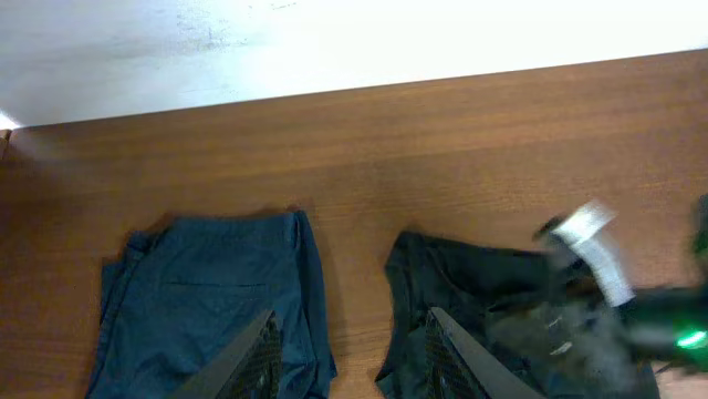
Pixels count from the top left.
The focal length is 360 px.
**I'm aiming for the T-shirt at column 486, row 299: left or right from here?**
Hmm, right.

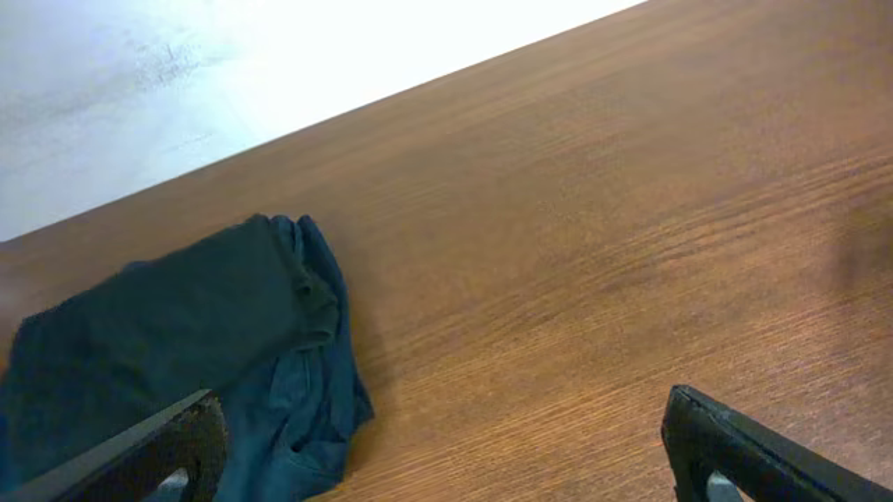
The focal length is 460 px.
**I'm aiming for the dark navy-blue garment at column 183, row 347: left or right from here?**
Hmm, left.

